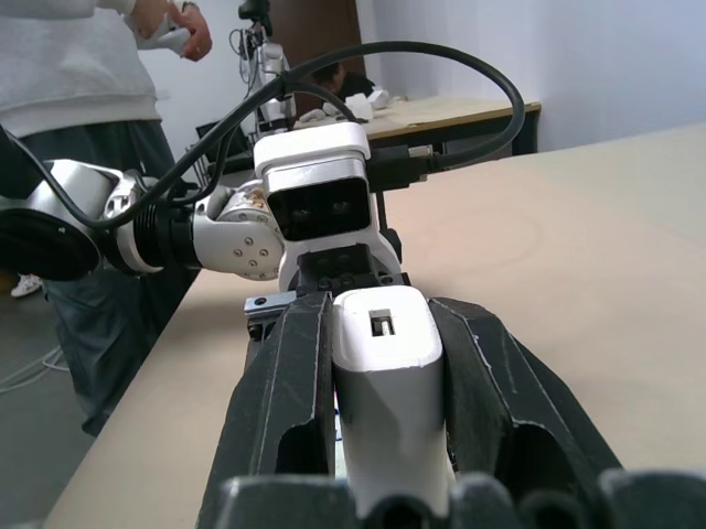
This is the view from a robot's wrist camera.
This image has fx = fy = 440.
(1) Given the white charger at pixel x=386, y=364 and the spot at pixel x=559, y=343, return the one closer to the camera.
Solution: the white charger at pixel x=386, y=364
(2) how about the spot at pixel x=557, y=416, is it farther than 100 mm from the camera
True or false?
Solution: False.
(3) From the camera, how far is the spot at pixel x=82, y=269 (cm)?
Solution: Estimated at 28.4 cm.
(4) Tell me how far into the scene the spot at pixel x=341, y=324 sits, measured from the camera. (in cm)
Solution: It's about 8.9 cm away.
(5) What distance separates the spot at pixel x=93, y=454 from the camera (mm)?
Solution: About 223 mm from the camera.
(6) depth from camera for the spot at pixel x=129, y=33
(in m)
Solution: Maybe 0.855 m.
